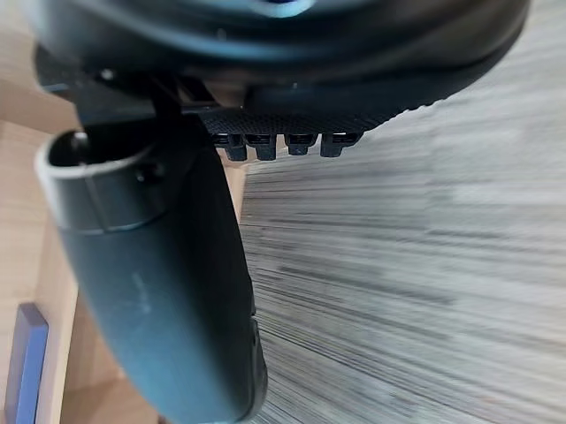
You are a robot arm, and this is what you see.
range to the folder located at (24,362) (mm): 587
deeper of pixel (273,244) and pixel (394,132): pixel (273,244)
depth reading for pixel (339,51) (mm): 46
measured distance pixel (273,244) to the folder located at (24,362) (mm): 649
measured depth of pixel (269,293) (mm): 820
